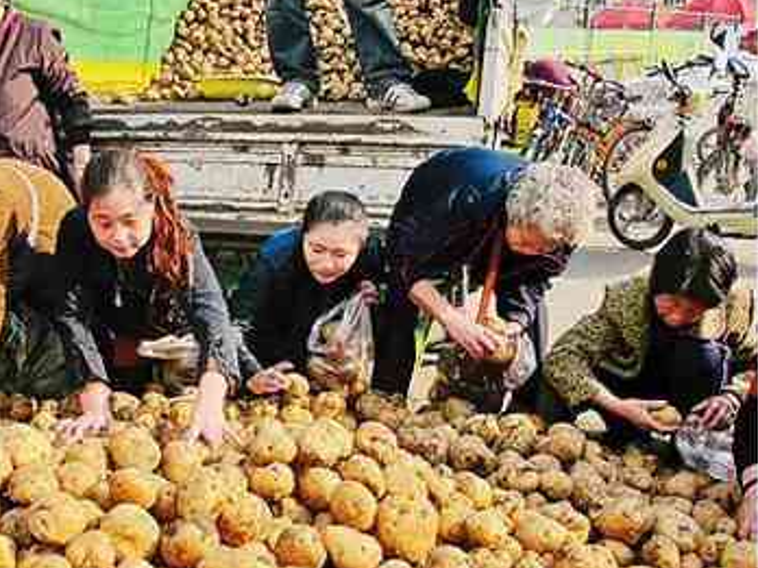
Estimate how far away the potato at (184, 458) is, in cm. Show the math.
Edge pixels: (162, 453), (208, 453)
True span ~ 11.7 cm
Apparent span = 208 - 162 = 46 px
Focal length ~ 1120 px
Distance from the camera = focal length * true span / apparent span = 1120 * 11.7 / 46 = 284.9 cm
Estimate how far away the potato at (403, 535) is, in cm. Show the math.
Edge pixels: (410, 498), (411, 563)
True span ~ 15.5 cm
Apparent span = sqrt((411 - 410)**2 + (563 - 498)**2) = 65 px
Distance from the camera = focal length * true span / apparent span = 1120 * 15.5 / 65 = 267.1 cm
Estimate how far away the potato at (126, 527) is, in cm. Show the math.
Edge pixels: (99, 529), (160, 529)
True span ~ 13.9 cm
Apparent span = 160 - 99 = 61 px
Distance from the camera = focal length * true span / apparent span = 1120 * 13.9 / 61 = 255.2 cm
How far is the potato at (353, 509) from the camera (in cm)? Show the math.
Edge pixels: (329, 498), (377, 514)
True span ~ 12.1 cm
Apparent span = sqrt((377 - 329)**2 + (514 - 498)**2) = 51 px
Distance from the camera = focal length * true span / apparent span = 1120 * 12.1 / 51 = 265.7 cm
